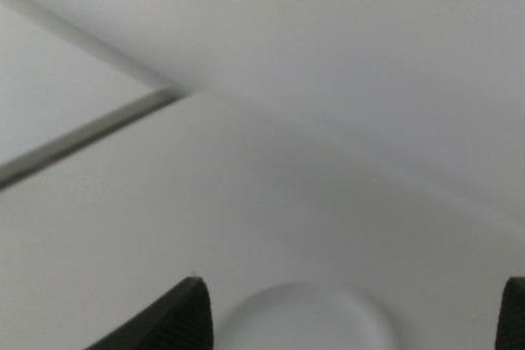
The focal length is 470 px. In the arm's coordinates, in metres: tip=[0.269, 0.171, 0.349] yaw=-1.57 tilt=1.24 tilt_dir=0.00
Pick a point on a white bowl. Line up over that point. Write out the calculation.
White bowl: at (304, 329)
Where the gripper would land: below the image
Error right in the image: about -0.030 m
Error up in the image: about 0.225 m
Image right, in the arm's axes = (cos(yaw), sin(yaw)) = (cos(-1.57), sin(-1.57)) = (0.001, -1.000)
Image up, in the arm's axes = (-sin(yaw), cos(yaw)) = (1.000, 0.001)
Move = error right * image right + error up * image up = -0.030 * (0.001, -1.000) + 0.225 * (1.000, 0.001) = (0.225, 0.030) m
Target = tip + move = (0.269, 0.171) + (0.225, 0.030) = (0.494, 0.201) m
Length of the move = sqrt(0.225^2 + 0.030^2) = 0.227 m
Lined up before the move (within 0.02 m)? 0.227 >= 0.02, so no
